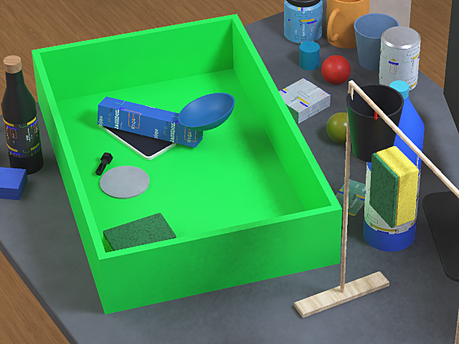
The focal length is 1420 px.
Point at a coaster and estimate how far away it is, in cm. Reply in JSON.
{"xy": [124, 182], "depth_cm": 252.4}
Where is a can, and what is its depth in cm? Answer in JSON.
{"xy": [399, 56], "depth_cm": 266.5}
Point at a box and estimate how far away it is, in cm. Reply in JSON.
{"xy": [145, 122], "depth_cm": 259.8}
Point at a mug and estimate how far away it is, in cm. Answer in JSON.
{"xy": [343, 21], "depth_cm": 280.4}
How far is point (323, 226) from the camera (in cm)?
229.7
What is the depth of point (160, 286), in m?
2.28
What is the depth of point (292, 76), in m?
2.77
